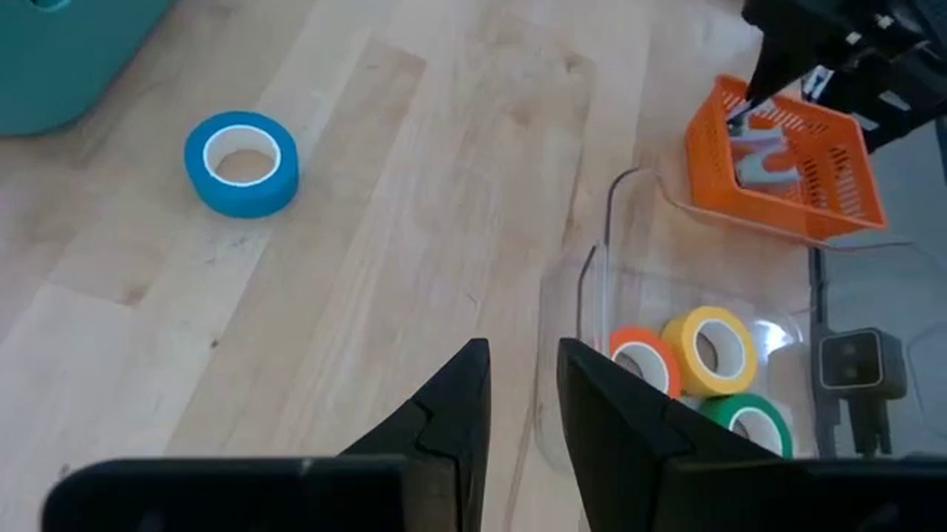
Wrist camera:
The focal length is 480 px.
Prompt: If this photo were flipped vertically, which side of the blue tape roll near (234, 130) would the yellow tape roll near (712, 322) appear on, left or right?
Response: Right.

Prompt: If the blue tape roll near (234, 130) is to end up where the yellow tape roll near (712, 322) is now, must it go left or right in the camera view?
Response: Right.

